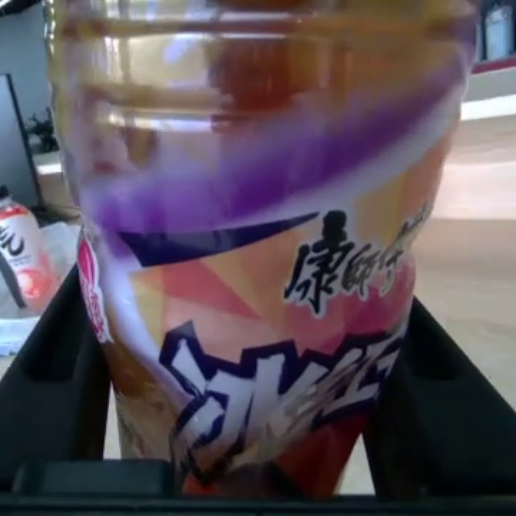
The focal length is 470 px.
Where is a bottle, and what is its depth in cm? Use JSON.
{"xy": [16, 235], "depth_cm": 67.9}
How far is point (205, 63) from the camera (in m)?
0.052
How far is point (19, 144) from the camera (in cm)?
102.0
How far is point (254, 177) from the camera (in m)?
0.058
